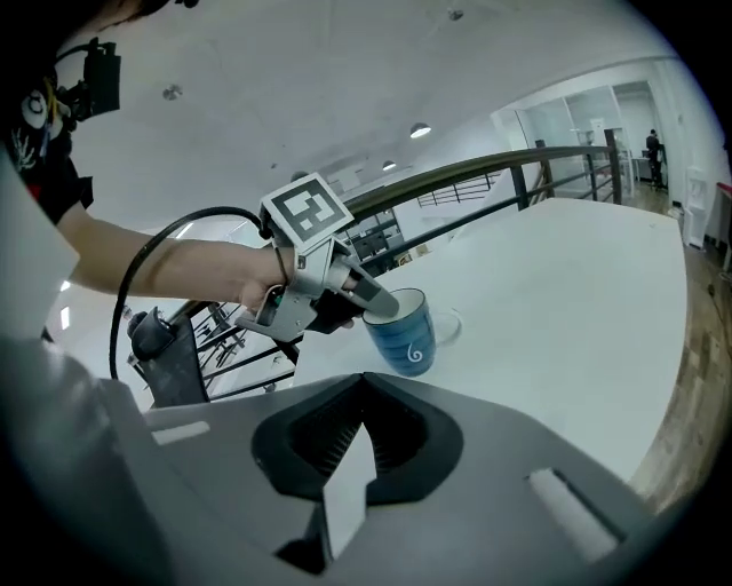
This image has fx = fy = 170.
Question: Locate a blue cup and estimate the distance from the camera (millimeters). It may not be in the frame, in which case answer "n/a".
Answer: (406,338), 177 mm

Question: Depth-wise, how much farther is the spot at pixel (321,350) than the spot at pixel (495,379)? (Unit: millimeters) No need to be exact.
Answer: Around 187 mm.

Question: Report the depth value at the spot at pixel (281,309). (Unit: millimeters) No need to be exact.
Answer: Around 153 mm.

